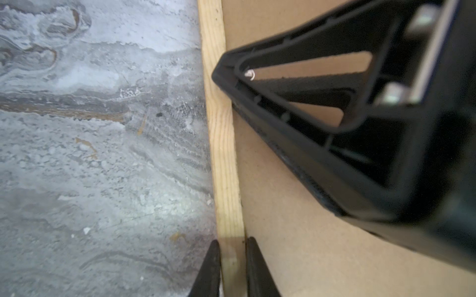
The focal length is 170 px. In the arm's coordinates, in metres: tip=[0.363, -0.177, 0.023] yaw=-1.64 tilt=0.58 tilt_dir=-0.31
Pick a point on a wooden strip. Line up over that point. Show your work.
Wooden strip: at (230, 226)
Where the gripper would land: (232, 248)
Error right in the image ≈ -0.001 m
Error up in the image ≈ 0.014 m
Image right, in the arm's axes = (cos(yaw), sin(yaw)) = (cos(-1.64), sin(-1.64)) = (-0.069, -0.998)
Image up, in the arm's axes = (-sin(yaw), cos(yaw)) = (0.998, -0.069)
Move = error right × image right + error up × image up = -0.001 × (-0.069, -0.998) + 0.014 × (0.998, -0.069) = (0.014, 0.000) m
New position = tip + move = (0.363, -0.177) + (0.014, 0.000) = (0.377, -0.177) m
Distance to move = √(0.014² + 0.000²) = 0.014 m
Lined up to begin with (within 0.02 m)? 0.014 < 0.02, so yes
